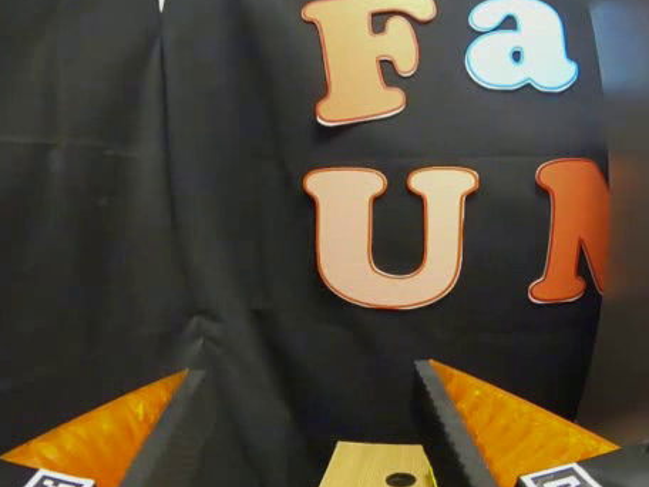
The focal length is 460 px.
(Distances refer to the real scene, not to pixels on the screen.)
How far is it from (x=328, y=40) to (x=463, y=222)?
528mm

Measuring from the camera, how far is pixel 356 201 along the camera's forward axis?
924 millimetres

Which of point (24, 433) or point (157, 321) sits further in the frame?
point (157, 321)

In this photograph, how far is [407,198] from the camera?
2.966ft

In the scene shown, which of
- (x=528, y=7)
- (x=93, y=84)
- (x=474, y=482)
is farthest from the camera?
(x=528, y=7)

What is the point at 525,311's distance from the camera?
2.882ft

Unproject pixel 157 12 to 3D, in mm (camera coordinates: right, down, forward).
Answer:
(-394, -599, 878)

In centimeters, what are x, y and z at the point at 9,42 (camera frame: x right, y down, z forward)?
(-46.1, -30.8, 47.9)

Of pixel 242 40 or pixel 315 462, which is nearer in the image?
pixel 242 40

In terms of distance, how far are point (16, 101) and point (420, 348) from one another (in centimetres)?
91.3

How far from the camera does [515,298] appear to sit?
2.891 feet

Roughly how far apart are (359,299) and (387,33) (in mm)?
649

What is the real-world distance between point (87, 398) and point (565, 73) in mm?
1138

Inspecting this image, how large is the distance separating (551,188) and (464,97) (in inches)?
10.96

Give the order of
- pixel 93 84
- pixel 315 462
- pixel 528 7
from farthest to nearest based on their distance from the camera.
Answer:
pixel 315 462 → pixel 528 7 → pixel 93 84

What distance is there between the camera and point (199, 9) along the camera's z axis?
2.996 ft

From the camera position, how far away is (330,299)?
98.8cm

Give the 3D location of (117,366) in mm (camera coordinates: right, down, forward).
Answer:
(-351, 258, 712)

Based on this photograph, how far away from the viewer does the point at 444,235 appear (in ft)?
2.950

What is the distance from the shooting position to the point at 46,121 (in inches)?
22.66

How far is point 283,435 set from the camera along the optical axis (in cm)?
109.8

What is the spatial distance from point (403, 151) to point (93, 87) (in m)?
0.616

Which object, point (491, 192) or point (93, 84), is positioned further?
point (491, 192)
